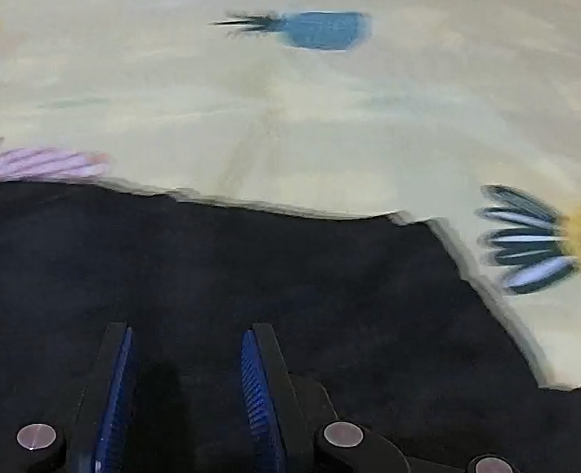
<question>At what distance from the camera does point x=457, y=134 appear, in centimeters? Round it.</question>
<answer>39 centimeters</answer>
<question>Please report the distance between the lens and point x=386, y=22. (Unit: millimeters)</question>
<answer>543 millimeters</answer>
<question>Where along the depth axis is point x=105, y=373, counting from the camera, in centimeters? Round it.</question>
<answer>9 centimeters</answer>
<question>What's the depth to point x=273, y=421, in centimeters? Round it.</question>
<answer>8 centimeters</answer>
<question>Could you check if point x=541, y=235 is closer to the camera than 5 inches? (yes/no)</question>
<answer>no</answer>
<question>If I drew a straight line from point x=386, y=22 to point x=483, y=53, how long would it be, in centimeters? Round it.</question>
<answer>12 centimeters</answer>
